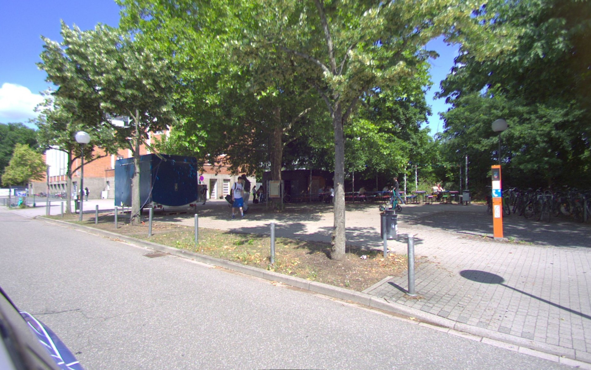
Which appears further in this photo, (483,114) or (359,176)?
(359,176)

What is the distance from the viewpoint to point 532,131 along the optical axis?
18.1 meters

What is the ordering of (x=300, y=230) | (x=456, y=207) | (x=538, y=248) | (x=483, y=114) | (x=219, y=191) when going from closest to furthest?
(x=538, y=248)
(x=300, y=230)
(x=456, y=207)
(x=483, y=114)
(x=219, y=191)

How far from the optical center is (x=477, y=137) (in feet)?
77.9

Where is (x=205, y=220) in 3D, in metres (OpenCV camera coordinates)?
(-3.51, 1.48, 12.64)

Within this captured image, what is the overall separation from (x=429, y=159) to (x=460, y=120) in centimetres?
692

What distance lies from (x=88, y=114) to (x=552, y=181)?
26869mm

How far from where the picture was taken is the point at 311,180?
79.0 ft

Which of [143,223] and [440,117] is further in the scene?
[440,117]

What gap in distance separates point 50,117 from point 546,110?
94.0ft

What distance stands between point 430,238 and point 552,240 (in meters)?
2.67

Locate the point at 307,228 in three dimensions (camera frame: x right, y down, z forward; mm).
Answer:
(550, 1378, 9839)

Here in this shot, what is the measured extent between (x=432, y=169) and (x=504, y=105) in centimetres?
764

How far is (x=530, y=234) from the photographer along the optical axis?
781cm

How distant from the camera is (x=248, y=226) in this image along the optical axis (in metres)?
10.7

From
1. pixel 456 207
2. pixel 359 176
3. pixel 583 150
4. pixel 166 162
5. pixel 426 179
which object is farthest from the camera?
pixel 359 176

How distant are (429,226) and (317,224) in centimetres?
353

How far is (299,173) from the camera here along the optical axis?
2985cm

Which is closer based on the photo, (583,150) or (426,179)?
(583,150)

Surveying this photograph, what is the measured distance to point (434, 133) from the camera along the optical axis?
101 ft

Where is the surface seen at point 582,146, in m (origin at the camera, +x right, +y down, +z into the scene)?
(18.07, -2.24, 19.02)

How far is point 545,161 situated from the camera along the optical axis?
59.0 ft

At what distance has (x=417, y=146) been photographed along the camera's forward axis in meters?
29.1
